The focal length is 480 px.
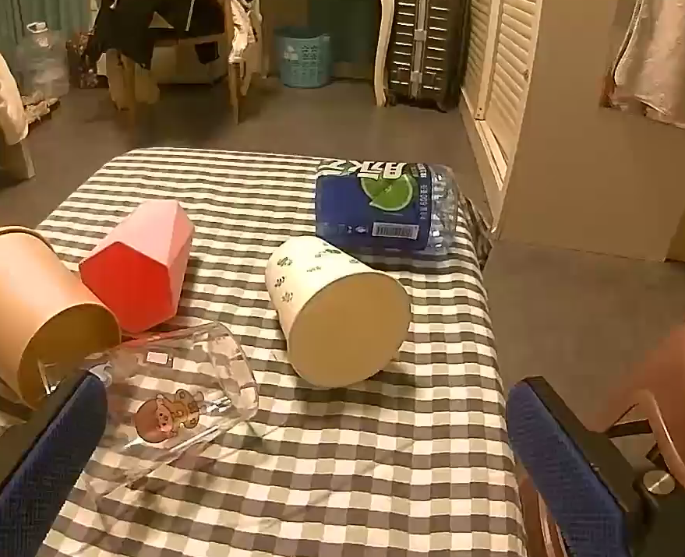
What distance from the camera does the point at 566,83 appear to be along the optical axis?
1.033 metres

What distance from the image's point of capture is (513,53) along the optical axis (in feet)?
4.670

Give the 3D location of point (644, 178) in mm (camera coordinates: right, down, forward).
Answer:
(863, -261, 1150)

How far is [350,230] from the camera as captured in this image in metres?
0.362

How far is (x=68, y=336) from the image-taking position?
0.216 m

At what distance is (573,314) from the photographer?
1.119 m

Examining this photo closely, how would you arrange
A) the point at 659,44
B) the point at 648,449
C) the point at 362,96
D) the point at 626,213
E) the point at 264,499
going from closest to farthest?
1. the point at 264,499
2. the point at 648,449
3. the point at 659,44
4. the point at 626,213
5. the point at 362,96

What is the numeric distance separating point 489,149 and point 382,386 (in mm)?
1526

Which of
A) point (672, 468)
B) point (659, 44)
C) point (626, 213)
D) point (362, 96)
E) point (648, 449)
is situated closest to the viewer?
point (672, 468)

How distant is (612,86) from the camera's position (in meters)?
1.011

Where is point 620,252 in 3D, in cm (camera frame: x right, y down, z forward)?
(86.6, -6.2, 131.3)

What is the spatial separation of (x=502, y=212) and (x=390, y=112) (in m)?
1.084

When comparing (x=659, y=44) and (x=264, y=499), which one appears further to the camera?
(x=659, y=44)

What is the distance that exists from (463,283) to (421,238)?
1.82 inches

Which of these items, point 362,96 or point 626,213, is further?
point 362,96

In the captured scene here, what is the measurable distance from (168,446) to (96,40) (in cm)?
197.7

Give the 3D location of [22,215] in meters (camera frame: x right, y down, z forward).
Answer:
(-1.036, -0.187, 1.300)

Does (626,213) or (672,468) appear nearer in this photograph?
(672,468)

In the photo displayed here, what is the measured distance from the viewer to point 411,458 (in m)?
0.238

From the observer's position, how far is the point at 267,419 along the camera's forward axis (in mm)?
253

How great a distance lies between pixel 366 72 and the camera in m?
2.439

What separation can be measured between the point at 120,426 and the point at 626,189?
1.379m

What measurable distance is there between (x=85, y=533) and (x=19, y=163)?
1719 mm
